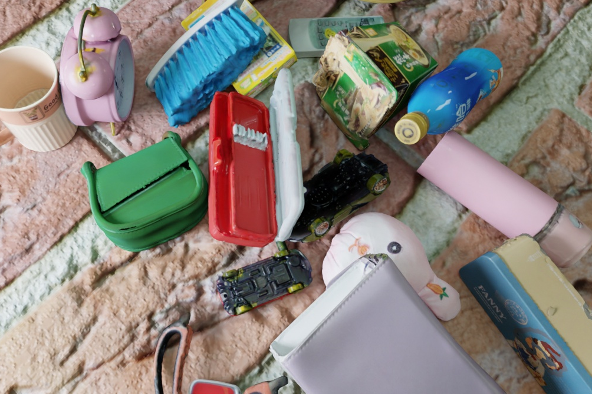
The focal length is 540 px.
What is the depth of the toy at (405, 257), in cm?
59.8
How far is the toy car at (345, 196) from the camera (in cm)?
63.0
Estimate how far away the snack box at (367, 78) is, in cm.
66.8
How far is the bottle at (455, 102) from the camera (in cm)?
63.8
